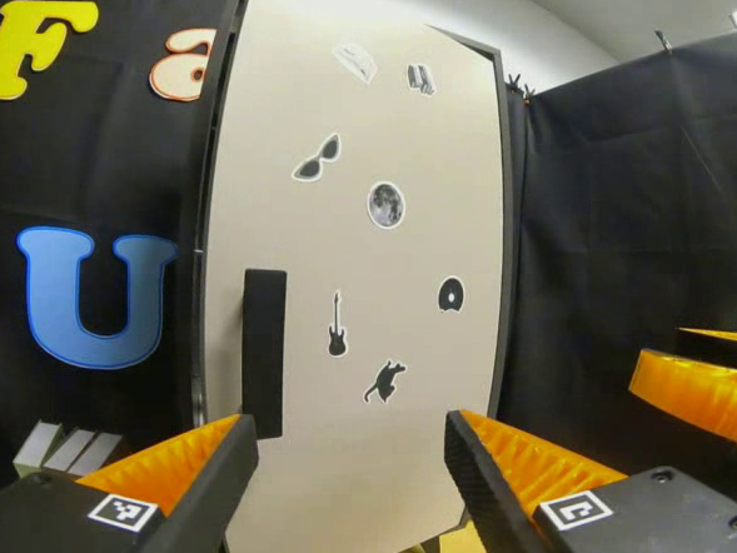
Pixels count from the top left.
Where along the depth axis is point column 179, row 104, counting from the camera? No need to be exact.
Maybe 69 cm.
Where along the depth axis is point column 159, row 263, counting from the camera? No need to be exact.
Maybe 70 cm.
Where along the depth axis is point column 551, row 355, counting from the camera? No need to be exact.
Maybe 108 cm.
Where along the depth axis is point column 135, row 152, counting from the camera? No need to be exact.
Maybe 65 cm.
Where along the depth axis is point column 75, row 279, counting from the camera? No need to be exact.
Maybe 60 cm.
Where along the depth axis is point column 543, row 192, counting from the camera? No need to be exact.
Maybe 112 cm.
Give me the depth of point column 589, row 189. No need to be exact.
101 cm or so.
